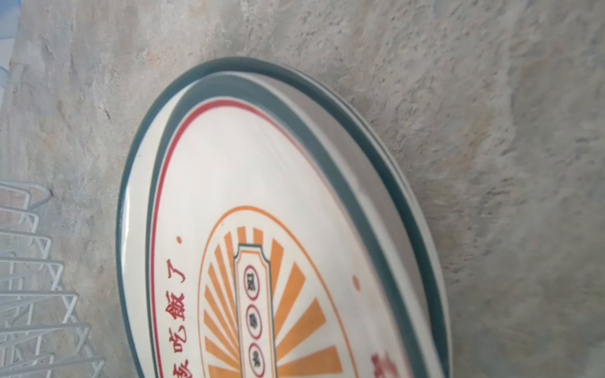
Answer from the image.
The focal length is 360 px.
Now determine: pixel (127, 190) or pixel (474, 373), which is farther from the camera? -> pixel (127, 190)
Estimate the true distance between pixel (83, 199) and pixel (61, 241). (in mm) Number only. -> 64
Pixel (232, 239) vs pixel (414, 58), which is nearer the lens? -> pixel (414, 58)
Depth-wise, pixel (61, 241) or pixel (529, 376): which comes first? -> pixel (529, 376)
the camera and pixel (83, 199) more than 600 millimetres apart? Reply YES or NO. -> NO.
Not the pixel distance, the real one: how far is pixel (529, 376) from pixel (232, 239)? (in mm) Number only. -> 106
